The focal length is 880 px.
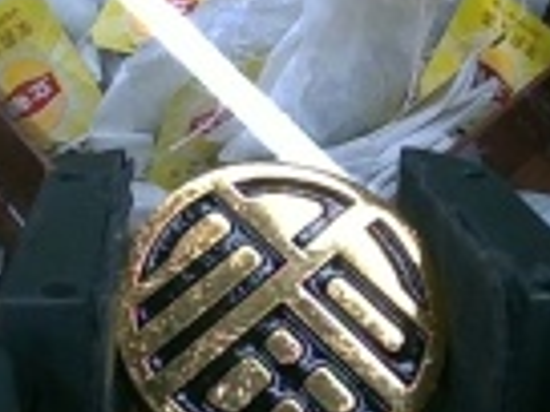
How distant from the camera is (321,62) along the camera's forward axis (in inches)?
6.55

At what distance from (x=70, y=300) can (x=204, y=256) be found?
2.0 cm

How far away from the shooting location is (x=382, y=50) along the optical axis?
0.169 meters

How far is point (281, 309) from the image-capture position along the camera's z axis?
0.085m

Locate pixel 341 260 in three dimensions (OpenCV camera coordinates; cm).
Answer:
(0.6, 0.5, 8.8)

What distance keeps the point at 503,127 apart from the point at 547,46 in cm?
4.4

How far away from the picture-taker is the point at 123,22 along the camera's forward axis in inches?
6.88

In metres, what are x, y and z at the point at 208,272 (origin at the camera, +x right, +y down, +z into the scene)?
(-0.007, 0.006, 0.086)

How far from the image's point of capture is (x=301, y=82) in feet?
0.541

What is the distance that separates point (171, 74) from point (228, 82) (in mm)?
11

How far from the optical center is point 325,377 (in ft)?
0.268

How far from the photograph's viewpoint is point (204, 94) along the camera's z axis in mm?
158

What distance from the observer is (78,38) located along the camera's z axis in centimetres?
17.4

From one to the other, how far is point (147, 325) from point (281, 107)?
3.39 inches

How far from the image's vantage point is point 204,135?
15.9 cm

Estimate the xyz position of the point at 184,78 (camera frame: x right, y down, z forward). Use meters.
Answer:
(-0.017, -0.023, 0.155)
